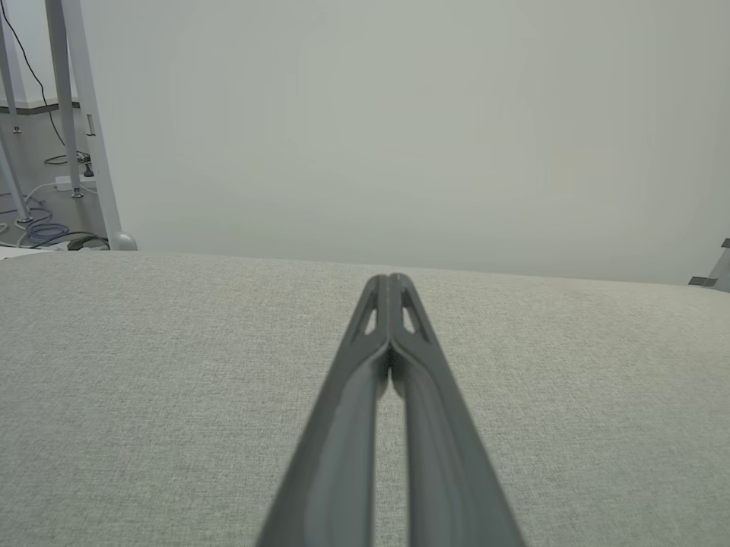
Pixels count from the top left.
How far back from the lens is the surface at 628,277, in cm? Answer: 74.3 cm.
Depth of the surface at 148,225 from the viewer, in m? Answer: 0.698 m.
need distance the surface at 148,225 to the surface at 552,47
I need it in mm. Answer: 748 mm.
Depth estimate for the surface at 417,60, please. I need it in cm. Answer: 54.2 cm.
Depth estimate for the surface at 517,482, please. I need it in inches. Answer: 9.2 in.
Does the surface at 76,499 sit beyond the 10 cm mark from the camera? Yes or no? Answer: Yes.
